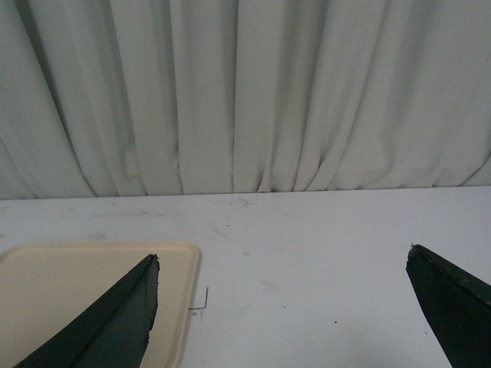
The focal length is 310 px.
I need to line up with the plate at (70, 294). How far sideways? Tell me briefly.
Something like 24.9 centimetres to the left.

how far do I still have to push forward to be even with the plate at (70, 294)
Tell me briefly.
Approx. 20.9 centimetres.

